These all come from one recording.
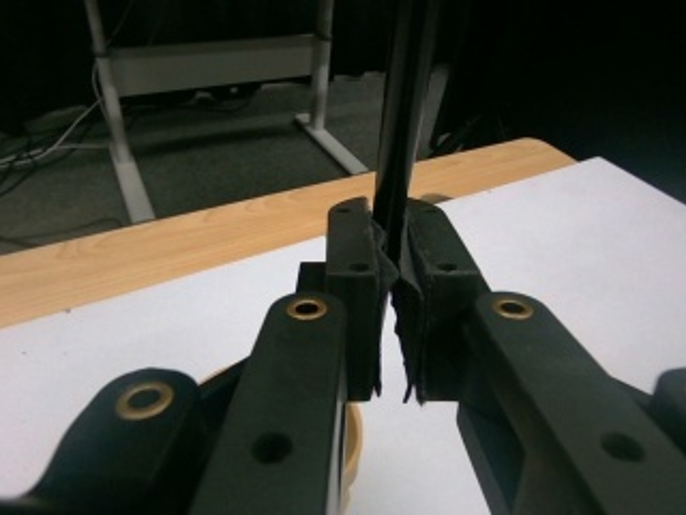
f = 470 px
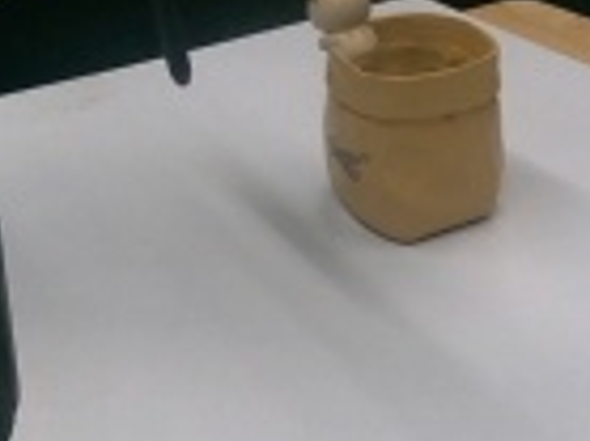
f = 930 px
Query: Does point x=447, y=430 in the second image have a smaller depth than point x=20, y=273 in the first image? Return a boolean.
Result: True
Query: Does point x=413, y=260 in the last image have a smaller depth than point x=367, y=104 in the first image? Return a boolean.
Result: True
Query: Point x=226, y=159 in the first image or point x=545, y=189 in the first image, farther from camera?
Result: point x=226, y=159 in the first image
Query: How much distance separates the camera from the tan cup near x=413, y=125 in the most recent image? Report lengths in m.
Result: 0.363
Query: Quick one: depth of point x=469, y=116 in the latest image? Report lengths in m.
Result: 0.365
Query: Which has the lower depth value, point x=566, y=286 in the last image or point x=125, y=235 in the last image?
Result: point x=566, y=286 in the last image
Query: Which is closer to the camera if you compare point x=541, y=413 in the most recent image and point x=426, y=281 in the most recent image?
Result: point x=541, y=413 in the most recent image
